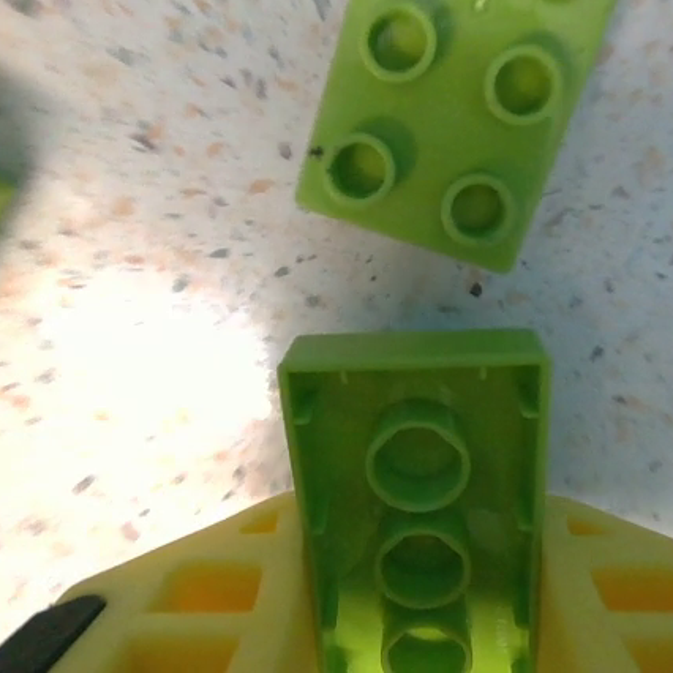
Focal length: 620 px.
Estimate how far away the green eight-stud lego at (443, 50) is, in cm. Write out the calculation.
True size ≈ 3.2 cm
Opposite edges: (345, 18), (581, 97)
Size in pixels = sqrt((581 - 345)^2 + (97 - 18)^2) = 249 px
Depth = focal length * true size / size in pixels = 620 * 3.2 / 249 = 8.0 cm
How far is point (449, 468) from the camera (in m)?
0.080
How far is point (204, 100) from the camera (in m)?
0.089
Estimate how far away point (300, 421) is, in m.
0.076
